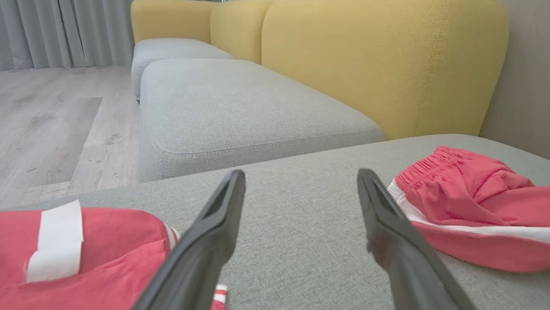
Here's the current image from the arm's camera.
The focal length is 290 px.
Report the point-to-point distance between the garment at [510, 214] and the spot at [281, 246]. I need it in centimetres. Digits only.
20.3
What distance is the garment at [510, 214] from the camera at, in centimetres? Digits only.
23.1
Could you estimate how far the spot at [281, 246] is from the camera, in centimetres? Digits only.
24.4
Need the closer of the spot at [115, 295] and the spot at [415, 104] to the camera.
spot at [115, 295]
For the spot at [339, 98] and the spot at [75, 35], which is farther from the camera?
spot at [75, 35]
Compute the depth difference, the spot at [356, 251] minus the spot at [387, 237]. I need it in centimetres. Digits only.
16.0
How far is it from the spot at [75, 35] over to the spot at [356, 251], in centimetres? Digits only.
357.2
